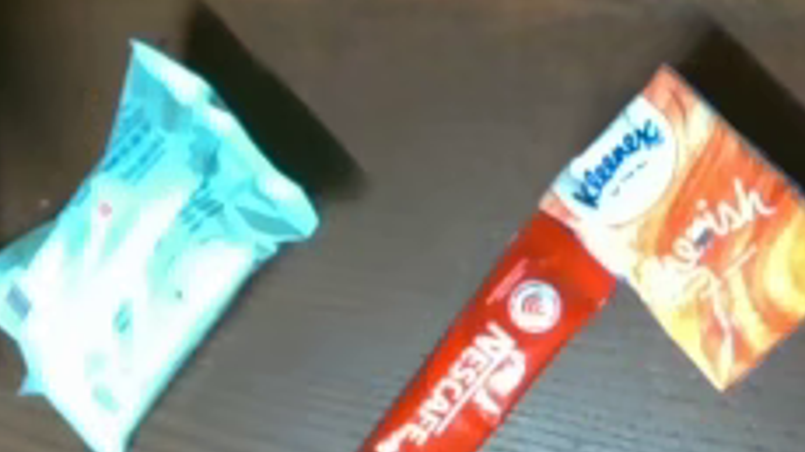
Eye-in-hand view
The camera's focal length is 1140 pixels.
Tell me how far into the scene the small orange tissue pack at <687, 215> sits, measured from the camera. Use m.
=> 0.294 m
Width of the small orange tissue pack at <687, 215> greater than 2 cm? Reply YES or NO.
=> YES
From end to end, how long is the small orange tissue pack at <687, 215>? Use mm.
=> 69 mm
